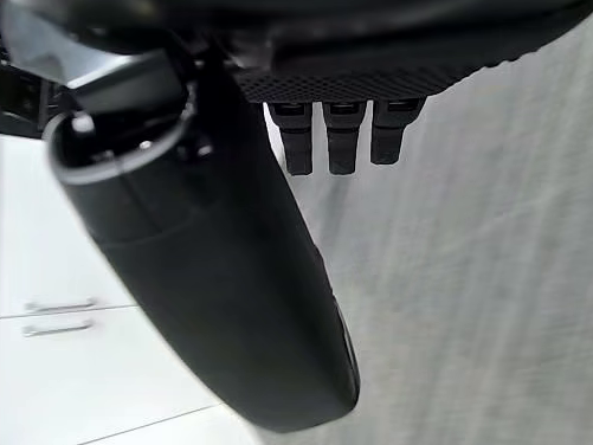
less depth (the spot at pixel 552,358 vs the spot at pixel 216,385) - The spot at pixel 216,385
real distance the spot at pixel 412,397 to the spot at pixel 552,358 - 0.317 m
depth at the spot at pixel 144,410 - 1.129 m
distance camera to the spot at pixel 270,321 - 0.065 m
lens-to-spot at pixel 340,399 distance - 0.081 m
more distant: the spot at pixel 412,397 or the spot at pixel 244,391 - The spot at pixel 412,397
3D dist the spot at pixel 270,321 to the spot at pixel 244,391 - 0.018 m
